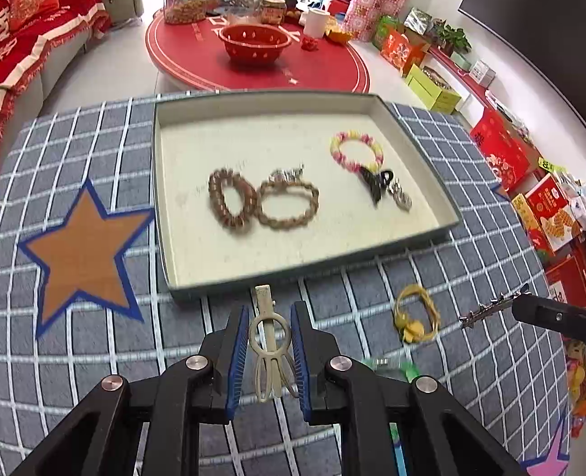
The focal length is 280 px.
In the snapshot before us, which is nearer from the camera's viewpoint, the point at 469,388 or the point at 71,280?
the point at 71,280

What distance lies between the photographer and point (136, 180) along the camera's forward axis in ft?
0.776

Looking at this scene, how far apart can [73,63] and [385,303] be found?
7.181 feet

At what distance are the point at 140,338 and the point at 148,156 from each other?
18.3cm

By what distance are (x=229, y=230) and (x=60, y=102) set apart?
157.9 centimetres

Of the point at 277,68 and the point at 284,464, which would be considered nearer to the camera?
the point at 284,464

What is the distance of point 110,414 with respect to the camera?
0.163 feet

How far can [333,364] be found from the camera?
8.0 cm

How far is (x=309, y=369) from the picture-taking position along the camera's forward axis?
0.079 m

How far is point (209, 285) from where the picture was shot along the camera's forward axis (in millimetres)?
178

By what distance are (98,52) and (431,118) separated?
2.090 metres

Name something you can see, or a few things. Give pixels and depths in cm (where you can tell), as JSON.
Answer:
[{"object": "silver clip", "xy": [400, 195], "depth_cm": 29.0}, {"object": "red round table", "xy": [207, 63], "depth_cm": 56.7}, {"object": "tray", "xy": [312, 247], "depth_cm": 23.9}, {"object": "cream hair clip", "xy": [269, 338]}, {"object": "pink-yellow bead bracelet", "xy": [357, 148]}, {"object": "black clip", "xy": [375, 181], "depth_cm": 27.4}]

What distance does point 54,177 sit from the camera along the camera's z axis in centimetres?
21.5

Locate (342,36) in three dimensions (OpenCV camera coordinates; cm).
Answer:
(18.0, -67.6, 75.4)

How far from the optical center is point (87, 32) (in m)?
1.057

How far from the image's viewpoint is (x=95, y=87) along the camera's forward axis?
107.6 centimetres

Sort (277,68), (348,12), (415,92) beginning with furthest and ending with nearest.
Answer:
(348,12) → (415,92) → (277,68)

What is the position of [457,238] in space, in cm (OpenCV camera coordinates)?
(19.8, 0.0, 29.3)
